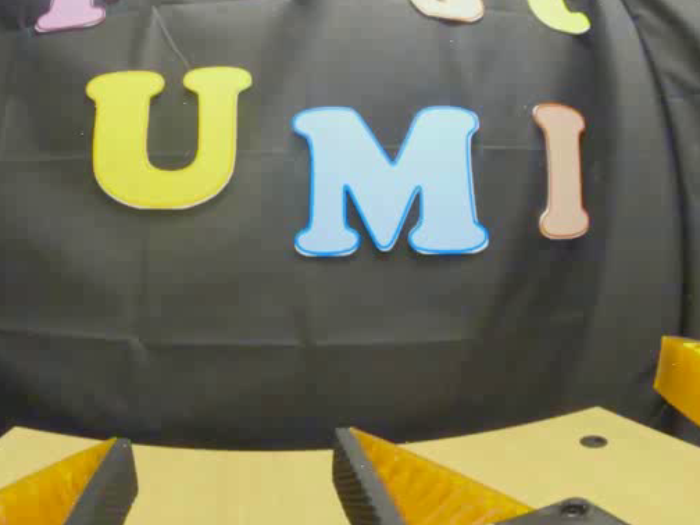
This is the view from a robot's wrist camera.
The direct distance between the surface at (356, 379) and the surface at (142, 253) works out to 58 cm.
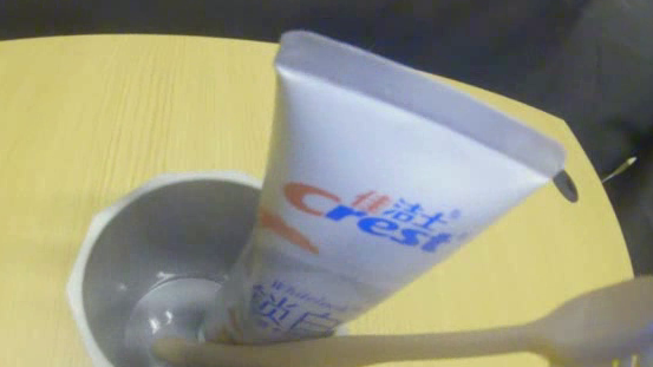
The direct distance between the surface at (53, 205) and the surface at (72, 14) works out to 36 cm.
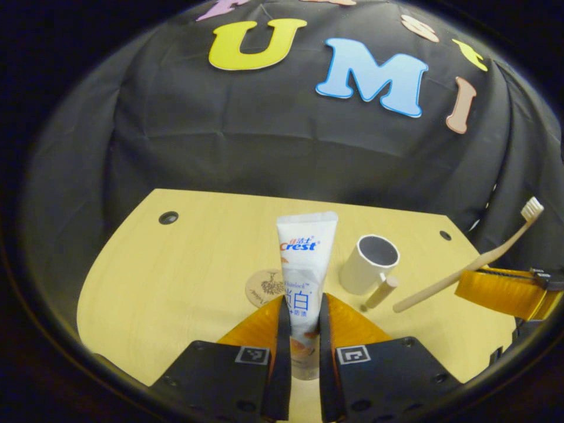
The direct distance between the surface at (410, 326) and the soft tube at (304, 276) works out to 35 cm.
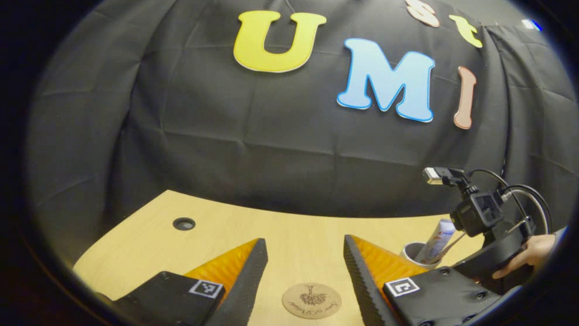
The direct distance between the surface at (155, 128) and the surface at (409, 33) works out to 122 cm.
